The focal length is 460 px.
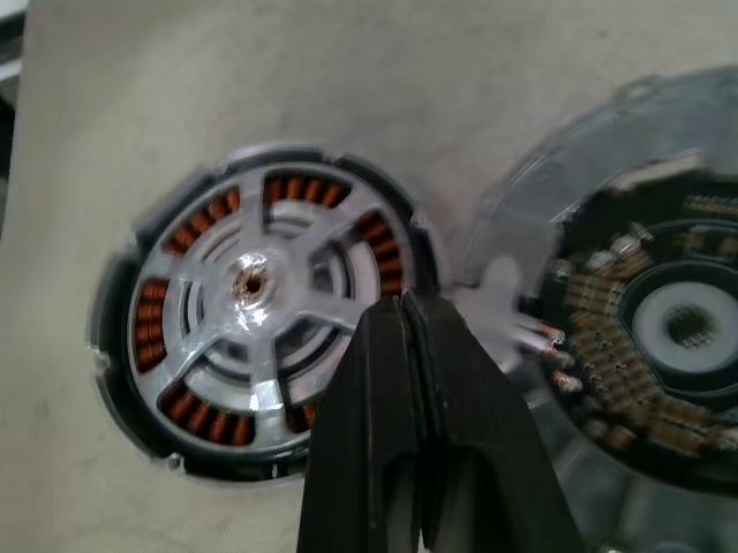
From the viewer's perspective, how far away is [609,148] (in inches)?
4.18

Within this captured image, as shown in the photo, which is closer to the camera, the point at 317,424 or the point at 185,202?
the point at 317,424

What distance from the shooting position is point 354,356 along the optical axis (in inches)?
2.84

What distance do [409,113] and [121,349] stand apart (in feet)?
0.413

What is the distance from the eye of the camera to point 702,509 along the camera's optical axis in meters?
0.098

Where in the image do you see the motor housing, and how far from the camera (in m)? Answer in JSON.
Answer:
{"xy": [268, 309], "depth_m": 0.121}

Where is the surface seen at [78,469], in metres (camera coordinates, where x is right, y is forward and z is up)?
(-0.086, 0.136, -0.058)

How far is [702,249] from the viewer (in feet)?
0.369

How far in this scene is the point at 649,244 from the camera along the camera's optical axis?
4.51 inches

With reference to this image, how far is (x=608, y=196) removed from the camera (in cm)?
11.4

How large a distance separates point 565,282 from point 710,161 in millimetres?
43

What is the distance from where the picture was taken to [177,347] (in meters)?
0.121

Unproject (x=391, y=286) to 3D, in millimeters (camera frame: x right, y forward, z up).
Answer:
(7, 120, -3)

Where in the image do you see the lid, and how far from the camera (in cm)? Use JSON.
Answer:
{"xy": [675, 335], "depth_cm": 11.2}

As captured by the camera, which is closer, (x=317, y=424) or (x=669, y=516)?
(x=317, y=424)

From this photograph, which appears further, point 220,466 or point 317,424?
point 220,466

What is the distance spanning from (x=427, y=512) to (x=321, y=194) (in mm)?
95

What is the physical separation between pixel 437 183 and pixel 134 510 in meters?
0.137

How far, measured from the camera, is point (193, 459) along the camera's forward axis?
0.114 metres
